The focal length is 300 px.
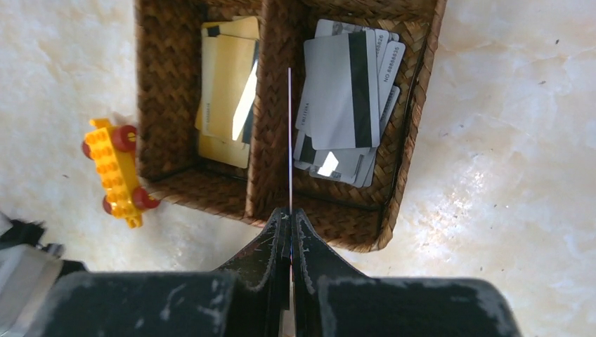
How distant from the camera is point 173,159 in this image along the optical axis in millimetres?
263

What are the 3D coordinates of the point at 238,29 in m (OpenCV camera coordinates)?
(-0.049, -0.116, 0.249)

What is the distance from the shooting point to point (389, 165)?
0.247 metres

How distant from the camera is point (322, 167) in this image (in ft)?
0.848

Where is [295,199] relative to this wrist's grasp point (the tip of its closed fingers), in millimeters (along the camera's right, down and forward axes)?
(2, 5, 122)

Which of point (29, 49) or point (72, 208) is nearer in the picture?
point (29, 49)

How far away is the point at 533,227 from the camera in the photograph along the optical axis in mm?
225

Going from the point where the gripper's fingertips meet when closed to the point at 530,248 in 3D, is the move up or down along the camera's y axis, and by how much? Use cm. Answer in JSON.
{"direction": "down", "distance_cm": 3.9}

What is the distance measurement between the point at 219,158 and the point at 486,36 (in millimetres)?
232

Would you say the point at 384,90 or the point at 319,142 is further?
the point at 319,142

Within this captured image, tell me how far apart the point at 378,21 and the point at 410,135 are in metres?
0.105

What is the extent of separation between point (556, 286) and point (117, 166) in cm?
40.1

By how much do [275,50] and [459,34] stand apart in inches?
5.15

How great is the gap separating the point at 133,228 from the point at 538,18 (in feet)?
1.401

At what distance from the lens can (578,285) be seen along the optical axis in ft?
0.736

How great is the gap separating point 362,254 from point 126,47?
1.011ft

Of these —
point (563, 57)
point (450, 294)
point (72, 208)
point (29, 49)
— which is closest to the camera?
point (450, 294)

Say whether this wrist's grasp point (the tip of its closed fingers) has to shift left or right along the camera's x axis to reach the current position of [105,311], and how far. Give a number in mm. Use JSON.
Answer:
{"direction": "left", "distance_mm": 16}

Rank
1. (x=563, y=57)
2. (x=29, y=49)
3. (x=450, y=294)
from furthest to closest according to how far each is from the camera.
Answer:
(x=29, y=49), (x=563, y=57), (x=450, y=294)

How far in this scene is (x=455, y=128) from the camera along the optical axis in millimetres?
226

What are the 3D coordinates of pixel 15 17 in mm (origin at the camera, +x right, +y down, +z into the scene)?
(-321, -175, 343)

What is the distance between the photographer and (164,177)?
252 mm

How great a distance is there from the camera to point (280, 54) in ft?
0.678

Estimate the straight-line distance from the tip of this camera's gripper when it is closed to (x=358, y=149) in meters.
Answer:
0.114

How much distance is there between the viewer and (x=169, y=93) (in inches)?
9.67

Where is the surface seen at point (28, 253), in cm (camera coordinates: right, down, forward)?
(-14.1, 4.3, 15.7)
